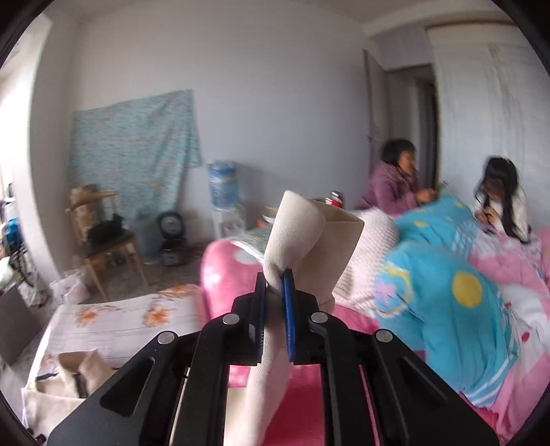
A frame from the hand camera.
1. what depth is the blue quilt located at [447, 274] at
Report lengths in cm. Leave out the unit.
23.4
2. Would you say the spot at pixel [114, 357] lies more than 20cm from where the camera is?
yes
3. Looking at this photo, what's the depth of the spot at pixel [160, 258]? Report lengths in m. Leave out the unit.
1.696
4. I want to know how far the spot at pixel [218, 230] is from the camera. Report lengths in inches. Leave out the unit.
71.0
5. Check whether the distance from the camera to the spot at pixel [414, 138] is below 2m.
no
